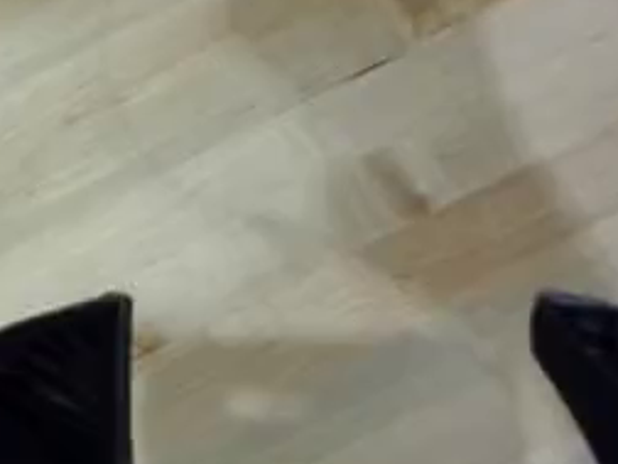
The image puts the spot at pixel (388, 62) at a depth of 21.2 inches.
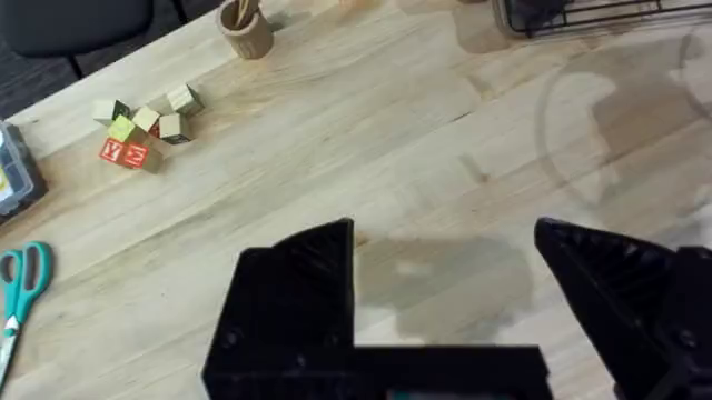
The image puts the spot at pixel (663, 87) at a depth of 19.4 inches.
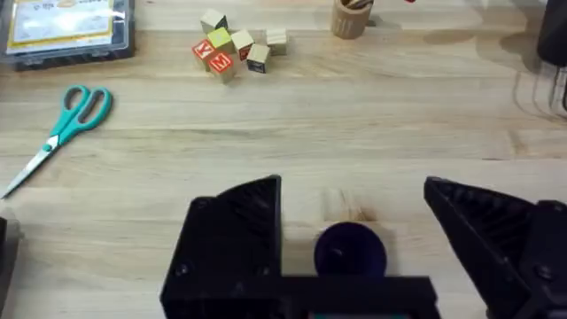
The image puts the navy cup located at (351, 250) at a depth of 14.7 inches.
